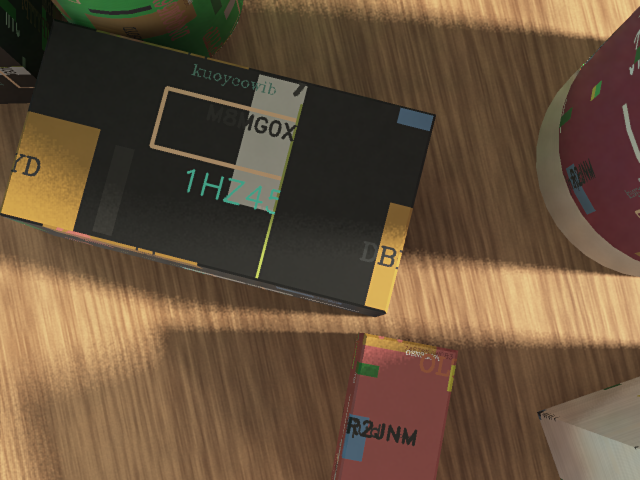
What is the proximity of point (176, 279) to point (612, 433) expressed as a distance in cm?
17.4

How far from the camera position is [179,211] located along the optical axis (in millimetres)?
340

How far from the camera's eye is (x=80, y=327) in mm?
411

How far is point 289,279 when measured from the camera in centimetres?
33.8

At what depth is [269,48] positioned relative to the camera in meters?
0.420

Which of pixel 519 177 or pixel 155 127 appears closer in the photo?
pixel 155 127

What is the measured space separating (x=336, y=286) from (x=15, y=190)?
0.337ft

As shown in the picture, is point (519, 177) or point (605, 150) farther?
point (519, 177)

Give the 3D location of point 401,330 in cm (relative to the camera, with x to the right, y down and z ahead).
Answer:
(3.0, 3.3, 41.1)

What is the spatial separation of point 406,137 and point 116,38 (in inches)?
3.74

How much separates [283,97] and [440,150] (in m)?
0.093

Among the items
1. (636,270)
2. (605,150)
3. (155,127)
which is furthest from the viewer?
(636,270)

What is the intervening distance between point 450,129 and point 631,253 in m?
0.087

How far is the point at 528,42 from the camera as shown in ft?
1.378

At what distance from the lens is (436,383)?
33.9cm

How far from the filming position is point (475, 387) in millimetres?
409

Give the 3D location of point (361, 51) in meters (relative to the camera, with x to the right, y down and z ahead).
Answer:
(0.016, -0.071, 0.420)

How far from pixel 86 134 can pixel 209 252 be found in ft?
0.173

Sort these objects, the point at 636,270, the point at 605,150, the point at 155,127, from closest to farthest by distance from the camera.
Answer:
the point at 605,150 → the point at 155,127 → the point at 636,270

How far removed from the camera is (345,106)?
1.125 ft

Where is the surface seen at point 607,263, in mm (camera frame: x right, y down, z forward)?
(105, 9, 404)

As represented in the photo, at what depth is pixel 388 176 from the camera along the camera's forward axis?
341 mm

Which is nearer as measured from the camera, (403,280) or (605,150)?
(605,150)
